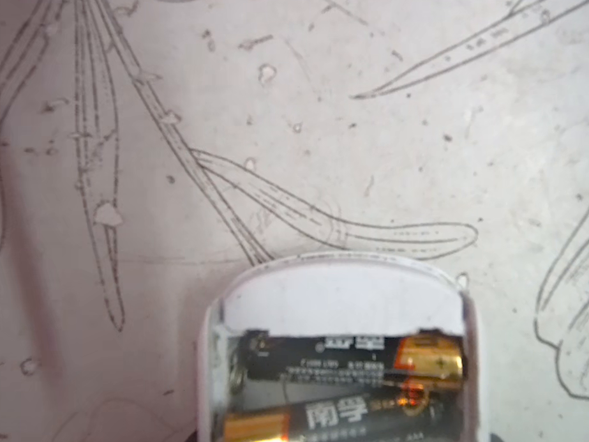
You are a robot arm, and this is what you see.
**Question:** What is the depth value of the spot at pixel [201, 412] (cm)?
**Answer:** 8.6 cm

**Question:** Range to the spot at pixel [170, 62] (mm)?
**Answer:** 101 mm

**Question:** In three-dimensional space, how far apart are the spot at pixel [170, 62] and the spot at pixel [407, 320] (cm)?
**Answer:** 7.4 cm

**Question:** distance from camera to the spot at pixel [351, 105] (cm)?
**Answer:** 9.6 cm

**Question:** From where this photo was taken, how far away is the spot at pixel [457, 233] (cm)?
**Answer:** 9.3 cm

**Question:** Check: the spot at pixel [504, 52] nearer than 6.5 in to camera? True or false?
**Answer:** True

